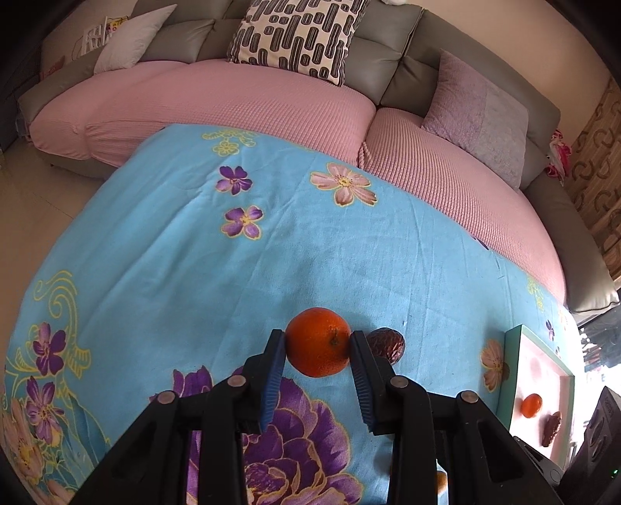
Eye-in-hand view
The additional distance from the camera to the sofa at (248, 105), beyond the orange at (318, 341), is 9.9 inches.
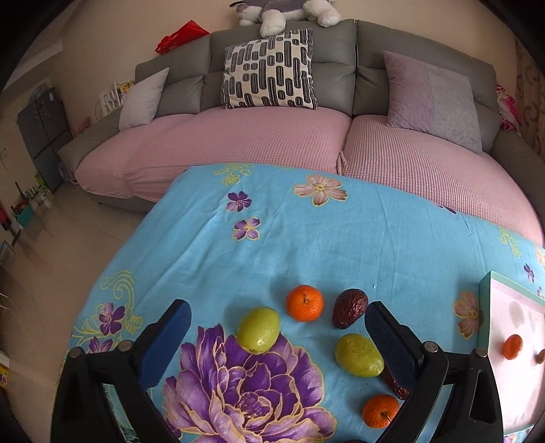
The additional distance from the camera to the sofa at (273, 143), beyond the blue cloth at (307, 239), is 8.2 inches.
